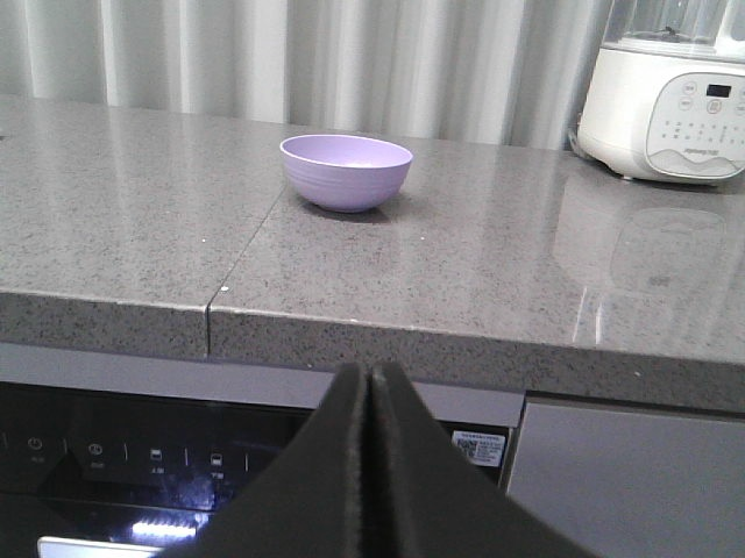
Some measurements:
what's the forward distance to the bowl from the fingertips along the gripper's axis
Write numbers in words. Forty-two centimetres.
Which way is the bowl from the fingertips, left or right, and how far? Write numbers in words. Two centimetres to the left.
